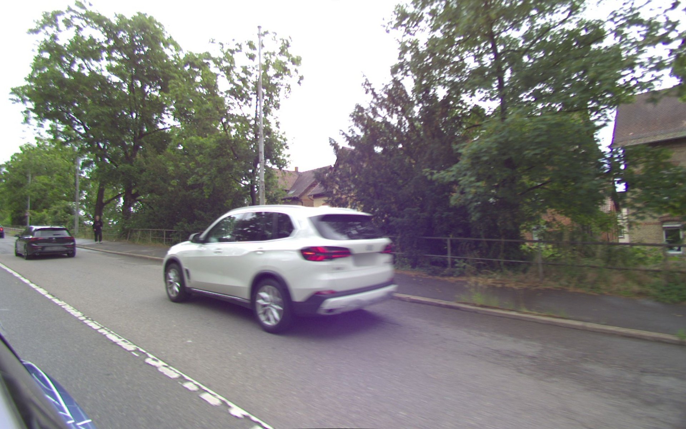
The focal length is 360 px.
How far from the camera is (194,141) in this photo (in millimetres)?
16466

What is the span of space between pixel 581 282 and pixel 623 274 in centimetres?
70

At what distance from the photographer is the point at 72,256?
49.2 feet

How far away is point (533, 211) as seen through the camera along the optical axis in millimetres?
7818

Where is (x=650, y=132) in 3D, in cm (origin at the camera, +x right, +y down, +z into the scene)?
(2022, -508, 2305)

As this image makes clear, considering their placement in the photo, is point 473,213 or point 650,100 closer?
point 650,100

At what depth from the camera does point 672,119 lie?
23281mm

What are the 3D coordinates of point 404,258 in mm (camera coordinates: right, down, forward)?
(749, 484, 3966)

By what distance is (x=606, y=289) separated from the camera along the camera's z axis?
21.9 ft

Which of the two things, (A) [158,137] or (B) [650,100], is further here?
(A) [158,137]

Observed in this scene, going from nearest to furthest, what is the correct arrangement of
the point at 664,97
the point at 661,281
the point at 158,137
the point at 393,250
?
the point at 393,250 → the point at 664,97 → the point at 661,281 → the point at 158,137

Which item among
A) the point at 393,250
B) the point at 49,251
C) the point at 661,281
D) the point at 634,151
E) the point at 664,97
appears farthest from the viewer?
the point at 49,251

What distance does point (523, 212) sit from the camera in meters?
7.82

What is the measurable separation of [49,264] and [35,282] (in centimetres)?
609

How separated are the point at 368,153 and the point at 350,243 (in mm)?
6186

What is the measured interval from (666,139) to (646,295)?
22668 mm

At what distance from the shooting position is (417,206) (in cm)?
1055

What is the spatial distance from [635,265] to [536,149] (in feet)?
12.9

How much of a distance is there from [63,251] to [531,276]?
1707 centimetres

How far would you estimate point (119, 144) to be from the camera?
81.4 feet

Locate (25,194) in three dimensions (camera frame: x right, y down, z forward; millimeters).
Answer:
(-41855, -2429, 47873)

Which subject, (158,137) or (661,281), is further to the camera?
(158,137)

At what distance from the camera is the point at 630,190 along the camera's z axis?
796 cm
